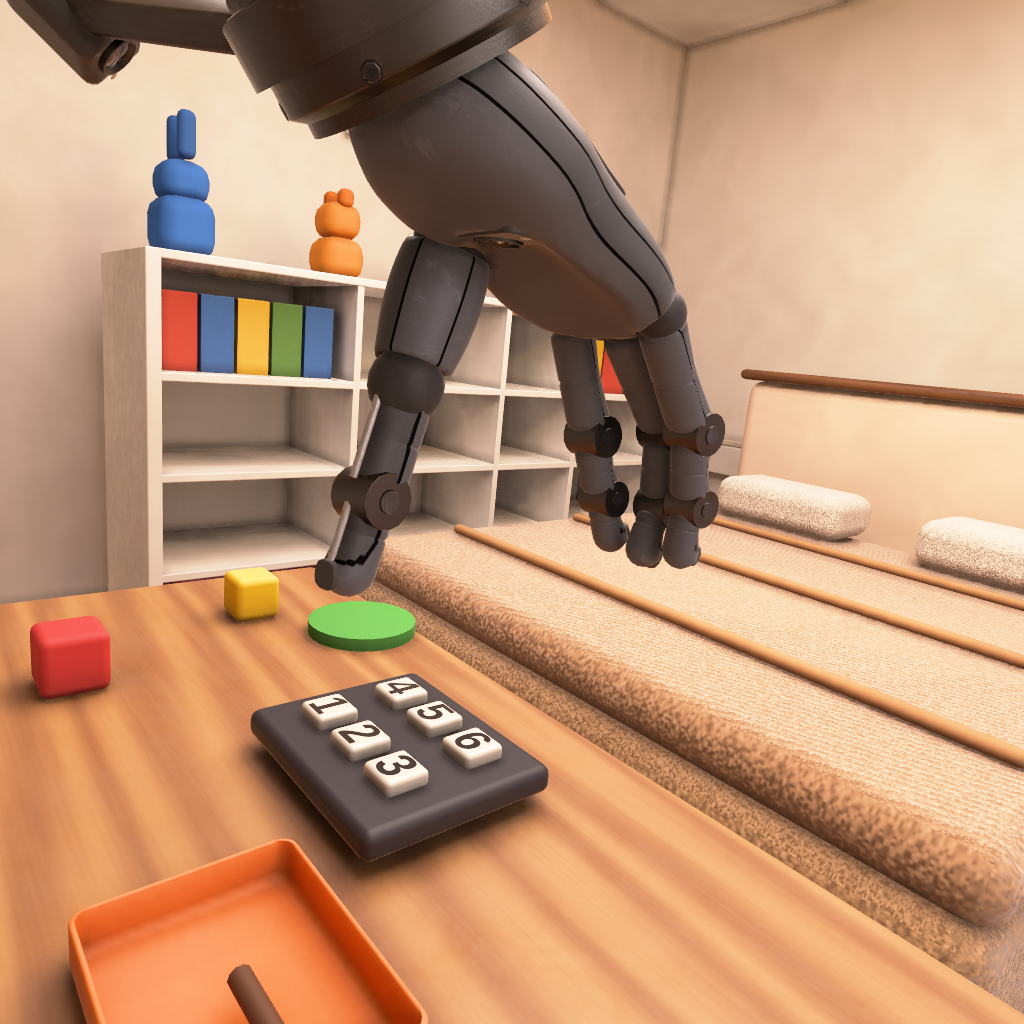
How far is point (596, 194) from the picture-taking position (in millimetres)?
158

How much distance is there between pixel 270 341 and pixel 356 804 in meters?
2.013

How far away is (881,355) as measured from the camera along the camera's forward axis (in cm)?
326.2

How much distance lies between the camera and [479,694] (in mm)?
724

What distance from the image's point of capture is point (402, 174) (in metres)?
0.151

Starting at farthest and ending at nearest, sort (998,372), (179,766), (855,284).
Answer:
(855,284) → (998,372) → (179,766)

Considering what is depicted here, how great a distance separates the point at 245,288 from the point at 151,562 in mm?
1019

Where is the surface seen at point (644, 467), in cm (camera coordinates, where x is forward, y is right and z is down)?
(23.5, 4.2, -1.4)

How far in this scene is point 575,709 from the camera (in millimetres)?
1291

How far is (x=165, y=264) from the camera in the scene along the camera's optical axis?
217.2 centimetres

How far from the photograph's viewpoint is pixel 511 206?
15.1cm

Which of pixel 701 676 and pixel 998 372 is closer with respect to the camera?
pixel 701 676

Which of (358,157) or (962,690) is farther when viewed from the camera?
(962,690)

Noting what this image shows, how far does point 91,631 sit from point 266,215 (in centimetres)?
248.5

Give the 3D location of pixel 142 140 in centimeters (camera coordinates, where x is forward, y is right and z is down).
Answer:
(245.7, -121.5, -122.2)

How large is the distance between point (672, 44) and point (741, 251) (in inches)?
45.45

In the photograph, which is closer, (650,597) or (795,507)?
(650,597)

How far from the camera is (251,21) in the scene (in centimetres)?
12.7

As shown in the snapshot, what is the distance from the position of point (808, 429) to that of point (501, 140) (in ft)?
9.509

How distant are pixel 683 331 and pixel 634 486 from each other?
132.45 inches

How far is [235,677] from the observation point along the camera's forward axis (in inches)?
27.99

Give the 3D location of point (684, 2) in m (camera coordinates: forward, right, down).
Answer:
(3.425, 0.791, -2.336)

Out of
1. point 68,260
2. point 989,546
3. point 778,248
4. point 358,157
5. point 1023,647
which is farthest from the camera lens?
point 778,248
